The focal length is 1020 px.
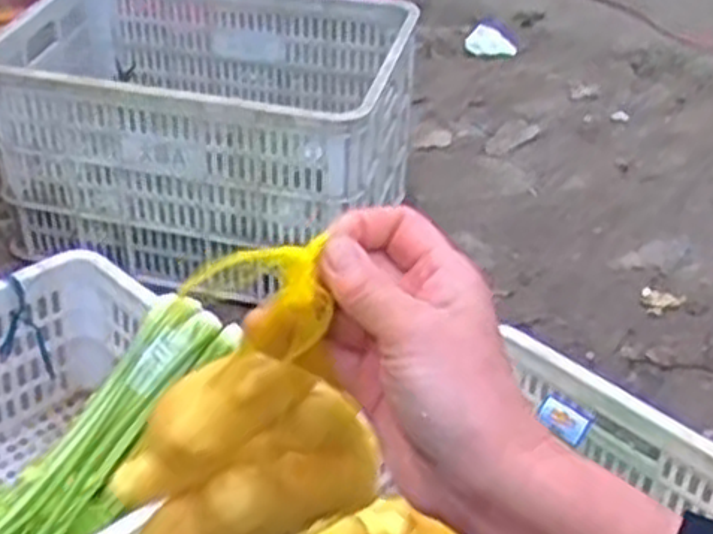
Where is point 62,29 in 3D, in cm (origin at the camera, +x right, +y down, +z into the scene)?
(-50.0, -40.3, 170.8)

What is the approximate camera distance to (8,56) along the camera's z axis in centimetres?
153.8

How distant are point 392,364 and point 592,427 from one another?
2.795 feet

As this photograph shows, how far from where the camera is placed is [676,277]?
5.289 feet

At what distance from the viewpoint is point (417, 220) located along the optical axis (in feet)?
1.378

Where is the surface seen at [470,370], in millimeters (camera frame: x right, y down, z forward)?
(41, 37, 373)

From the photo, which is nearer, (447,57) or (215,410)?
(215,410)

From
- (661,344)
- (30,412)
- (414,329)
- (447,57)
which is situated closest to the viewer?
(414,329)

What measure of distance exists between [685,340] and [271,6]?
865 millimetres

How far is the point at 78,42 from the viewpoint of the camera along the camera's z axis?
69.27 inches

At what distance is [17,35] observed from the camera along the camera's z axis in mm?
1573

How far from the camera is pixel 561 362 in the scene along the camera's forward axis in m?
1.176

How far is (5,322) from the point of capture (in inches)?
48.77

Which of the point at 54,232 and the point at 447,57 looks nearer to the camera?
the point at 54,232

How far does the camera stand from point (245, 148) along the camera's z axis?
142.8 cm

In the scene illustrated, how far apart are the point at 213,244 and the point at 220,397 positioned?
111.6cm

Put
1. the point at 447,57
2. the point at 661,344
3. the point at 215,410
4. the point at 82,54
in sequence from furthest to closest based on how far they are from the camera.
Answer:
1. the point at 447,57
2. the point at 82,54
3. the point at 661,344
4. the point at 215,410

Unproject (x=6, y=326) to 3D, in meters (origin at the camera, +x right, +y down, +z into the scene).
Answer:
(-0.430, 0.074, 1.244)

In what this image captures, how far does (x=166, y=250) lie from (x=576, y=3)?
131.4cm

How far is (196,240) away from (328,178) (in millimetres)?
258

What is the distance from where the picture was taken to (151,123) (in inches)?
57.11

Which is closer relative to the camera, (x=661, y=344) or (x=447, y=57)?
(x=661, y=344)

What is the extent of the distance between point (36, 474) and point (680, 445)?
26.80 inches
